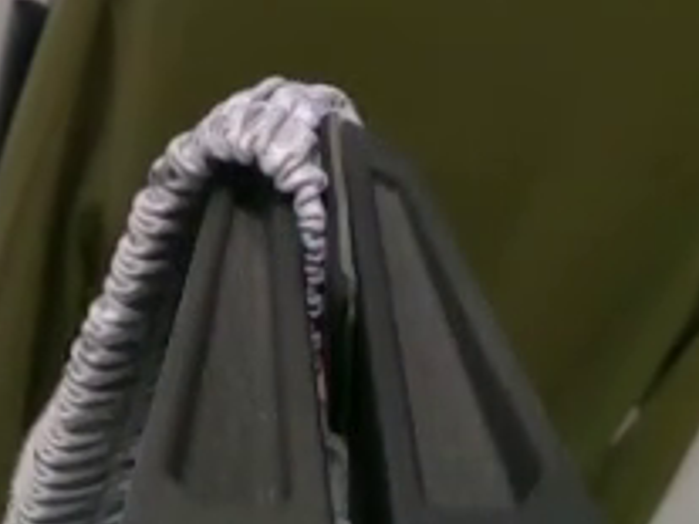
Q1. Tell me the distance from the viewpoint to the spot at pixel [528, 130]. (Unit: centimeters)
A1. Estimated at 58.8 centimeters.

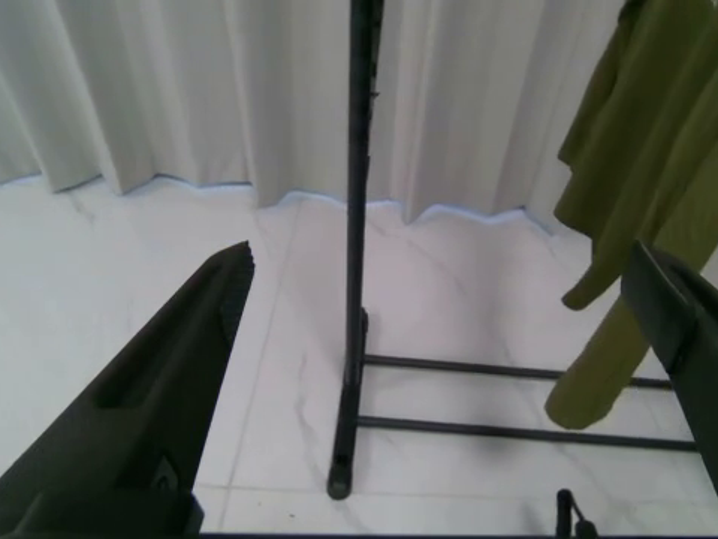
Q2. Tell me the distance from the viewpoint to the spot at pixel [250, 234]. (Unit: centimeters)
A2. Estimated at 128.4 centimeters.

